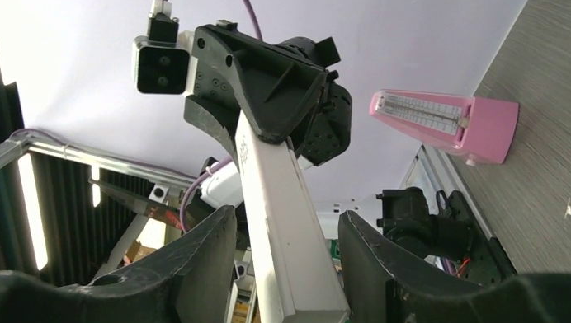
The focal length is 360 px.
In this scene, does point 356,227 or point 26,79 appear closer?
point 356,227

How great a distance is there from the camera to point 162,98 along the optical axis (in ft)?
2.657

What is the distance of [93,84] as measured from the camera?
0.810 metres

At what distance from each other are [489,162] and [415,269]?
21.12 inches

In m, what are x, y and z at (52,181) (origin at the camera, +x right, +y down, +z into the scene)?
(-2.047, 0.179, 3.158)

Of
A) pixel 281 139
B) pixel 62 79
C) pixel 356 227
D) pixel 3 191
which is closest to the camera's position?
pixel 356 227

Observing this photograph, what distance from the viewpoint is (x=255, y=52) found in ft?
0.852

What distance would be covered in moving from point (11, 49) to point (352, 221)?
3.103ft

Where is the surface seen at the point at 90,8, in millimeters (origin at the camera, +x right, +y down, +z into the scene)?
(-387, -304, 720)

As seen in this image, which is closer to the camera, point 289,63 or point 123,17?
point 289,63

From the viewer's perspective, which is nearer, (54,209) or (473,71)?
(473,71)

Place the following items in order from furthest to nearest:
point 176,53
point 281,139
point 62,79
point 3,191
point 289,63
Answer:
1. point 3,191
2. point 62,79
3. point 176,53
4. point 289,63
5. point 281,139

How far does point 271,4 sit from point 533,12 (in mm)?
432

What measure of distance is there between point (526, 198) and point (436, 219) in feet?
0.397

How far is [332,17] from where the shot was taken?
67.6 cm

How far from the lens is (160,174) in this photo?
2.945 feet

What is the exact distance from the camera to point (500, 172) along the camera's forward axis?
51.2 cm

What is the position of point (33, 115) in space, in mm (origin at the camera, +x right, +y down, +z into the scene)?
(-609, -110, 872)

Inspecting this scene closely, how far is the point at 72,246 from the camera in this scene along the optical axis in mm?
3483

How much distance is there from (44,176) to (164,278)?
362.8cm

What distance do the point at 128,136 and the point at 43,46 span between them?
0.824 feet

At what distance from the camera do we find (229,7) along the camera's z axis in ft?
2.272

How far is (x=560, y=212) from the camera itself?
389 millimetres
